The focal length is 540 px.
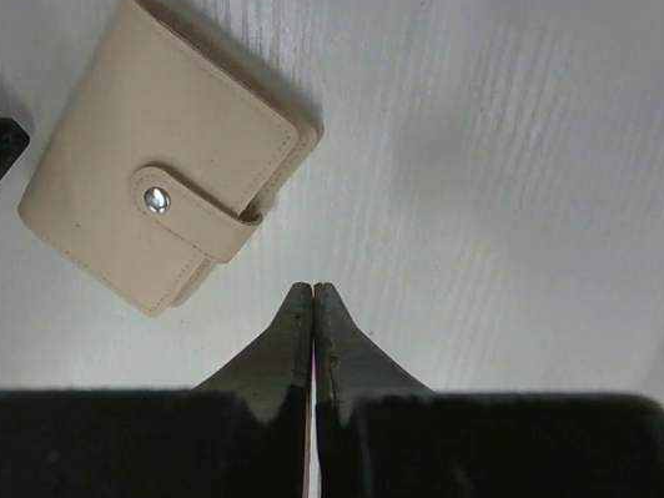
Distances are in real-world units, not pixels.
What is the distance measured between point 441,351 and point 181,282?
112mm

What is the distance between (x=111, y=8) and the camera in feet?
0.601

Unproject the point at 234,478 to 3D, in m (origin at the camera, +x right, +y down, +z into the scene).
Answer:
(-0.006, 0.015, 0.036)

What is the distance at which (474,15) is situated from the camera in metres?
0.169

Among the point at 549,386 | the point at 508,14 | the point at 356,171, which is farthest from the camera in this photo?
the point at 549,386

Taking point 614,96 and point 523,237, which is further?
point 523,237

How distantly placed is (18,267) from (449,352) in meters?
0.198

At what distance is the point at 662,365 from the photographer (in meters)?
0.220

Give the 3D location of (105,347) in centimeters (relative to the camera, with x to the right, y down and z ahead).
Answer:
(-10.9, 4.7, 25.9)

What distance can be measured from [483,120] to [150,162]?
11.7 cm

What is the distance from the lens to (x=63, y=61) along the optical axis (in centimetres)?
19.5

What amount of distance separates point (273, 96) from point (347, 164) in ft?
0.118

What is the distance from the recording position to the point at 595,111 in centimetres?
17.8

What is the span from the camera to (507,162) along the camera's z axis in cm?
19.0

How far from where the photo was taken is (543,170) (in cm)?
18.9

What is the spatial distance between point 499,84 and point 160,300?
153mm

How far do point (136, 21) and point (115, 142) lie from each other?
4.2 centimetres

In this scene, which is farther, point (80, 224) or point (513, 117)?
point (80, 224)

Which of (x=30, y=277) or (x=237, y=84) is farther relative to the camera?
(x=30, y=277)

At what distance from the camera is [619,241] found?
0.198 meters

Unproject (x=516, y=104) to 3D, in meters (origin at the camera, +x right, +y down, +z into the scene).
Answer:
(0.062, -0.049, 0.180)

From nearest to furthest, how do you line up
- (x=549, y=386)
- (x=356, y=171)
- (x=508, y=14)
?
(x=508, y=14)
(x=356, y=171)
(x=549, y=386)

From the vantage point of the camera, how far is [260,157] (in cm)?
18.7
